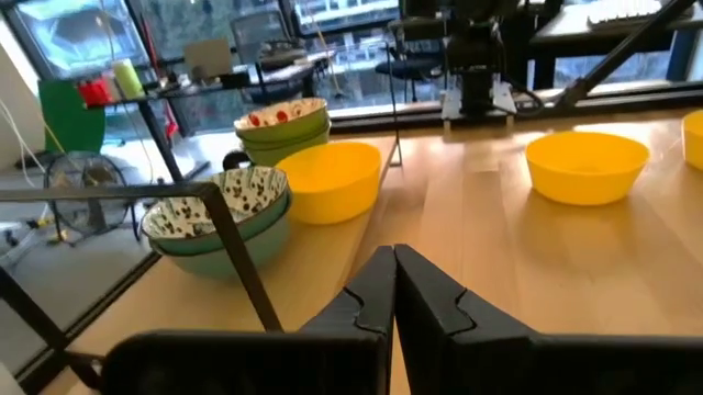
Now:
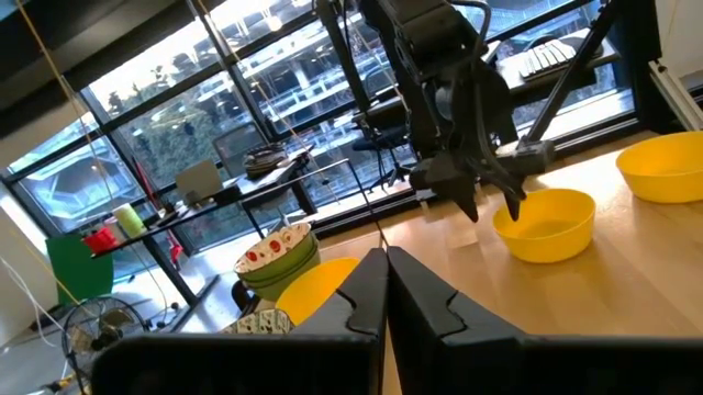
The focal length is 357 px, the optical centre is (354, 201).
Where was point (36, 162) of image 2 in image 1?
out of view
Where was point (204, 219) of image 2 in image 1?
[206, 106]
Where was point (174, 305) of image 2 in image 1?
[159, 179]
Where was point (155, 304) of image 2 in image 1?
[141, 175]
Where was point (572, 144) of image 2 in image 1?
[629, 101]
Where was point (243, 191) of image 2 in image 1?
[252, 80]
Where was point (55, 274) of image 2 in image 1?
[44, 118]
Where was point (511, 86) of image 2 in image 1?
[572, 31]
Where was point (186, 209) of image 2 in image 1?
[189, 83]
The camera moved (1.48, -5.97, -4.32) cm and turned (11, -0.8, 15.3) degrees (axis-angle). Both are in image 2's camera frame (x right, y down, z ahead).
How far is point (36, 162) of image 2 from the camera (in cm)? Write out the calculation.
Same point in image 1: out of view, so can't triangulate
Depth ≈ 345.0 cm
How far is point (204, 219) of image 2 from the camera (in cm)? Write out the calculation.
Same point in image 1: (206, 106)
Lens distortion: small
Without the rotation = (206, 106) rotated by (-11, 0.8, -15.3) degrees = (205, 216)
Shift in y = 216 - 219 = -3 px, too small to triangulate
Depth ≈ 358.9 cm
